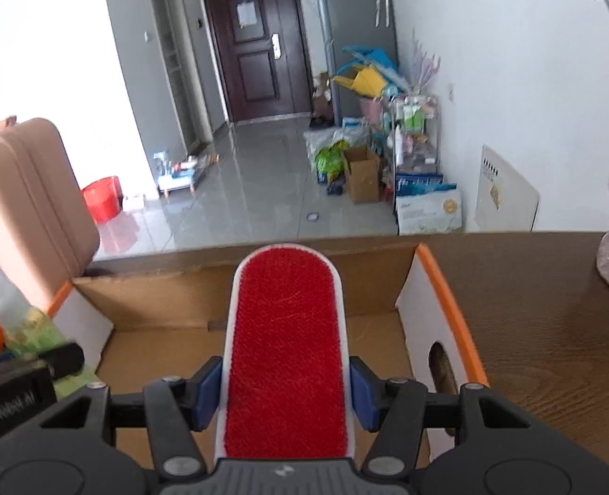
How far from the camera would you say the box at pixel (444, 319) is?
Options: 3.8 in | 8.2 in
8.2 in
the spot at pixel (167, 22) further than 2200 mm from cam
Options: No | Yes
Yes
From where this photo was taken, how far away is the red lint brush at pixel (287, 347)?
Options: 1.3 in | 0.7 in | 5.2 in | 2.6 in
5.2 in
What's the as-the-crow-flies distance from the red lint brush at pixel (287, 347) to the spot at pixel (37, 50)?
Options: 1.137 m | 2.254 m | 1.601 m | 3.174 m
3.174 m
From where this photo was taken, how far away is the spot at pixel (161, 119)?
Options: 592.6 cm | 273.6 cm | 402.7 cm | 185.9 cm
273.6 cm
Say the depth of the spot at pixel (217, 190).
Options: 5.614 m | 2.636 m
2.636 m
